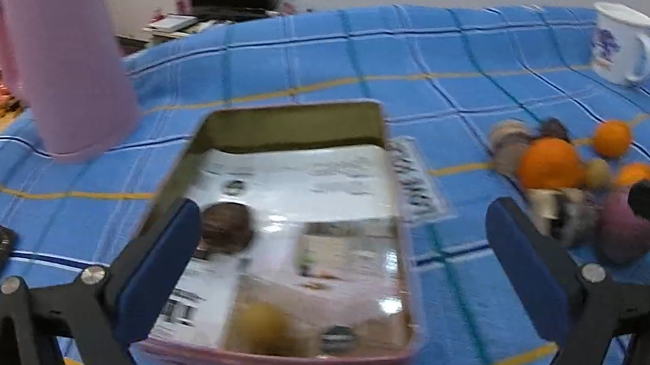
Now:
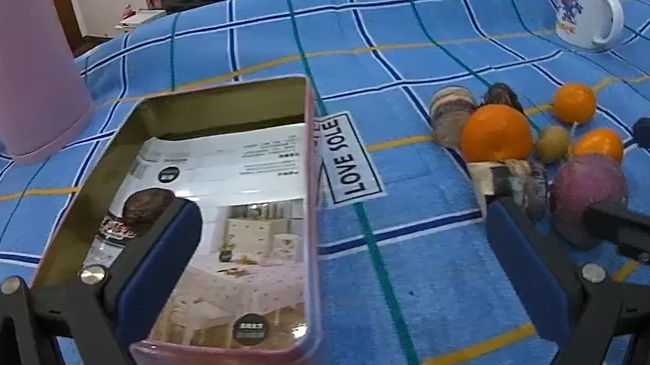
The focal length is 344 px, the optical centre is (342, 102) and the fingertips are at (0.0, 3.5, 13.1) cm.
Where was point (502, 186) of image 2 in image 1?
[561, 211]
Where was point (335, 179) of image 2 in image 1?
[402, 200]
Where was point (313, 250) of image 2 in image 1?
[407, 266]
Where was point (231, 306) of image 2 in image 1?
[315, 319]
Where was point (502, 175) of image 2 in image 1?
[561, 201]
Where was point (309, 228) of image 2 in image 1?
[407, 246]
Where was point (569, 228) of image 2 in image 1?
[613, 248]
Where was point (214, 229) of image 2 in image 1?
[291, 244]
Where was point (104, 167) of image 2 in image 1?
[173, 175]
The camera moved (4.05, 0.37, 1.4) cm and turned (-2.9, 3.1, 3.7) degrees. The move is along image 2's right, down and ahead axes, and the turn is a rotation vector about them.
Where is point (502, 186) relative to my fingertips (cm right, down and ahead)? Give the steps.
Match in image 1: (561, 211)
Lens distortion: too large to triangulate
Depth: about 15.9 cm
Right of the camera: about 8.2 cm
Down from the camera: about 4.3 cm
From the fingertips = (right, down, depth) - fingertips = (8.2, 4.3, 15.9) - (0.0, 3.5, 13.1) = (8.2, 0.8, 2.8) cm
Between the fingers? no
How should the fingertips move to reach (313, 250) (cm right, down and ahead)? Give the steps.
Match in image 1: (407, 266)
Lens distortion: too large to triangulate
Depth: about 13.3 cm
Right of the camera: about -1.2 cm
Down from the camera: about 6.1 cm
From the fingertips = (right, down, depth) - fingertips = (-1.2, 6.1, 13.3) - (0.0, 3.5, 13.1) = (-1.2, 2.6, 0.2) cm
Between the fingers? no
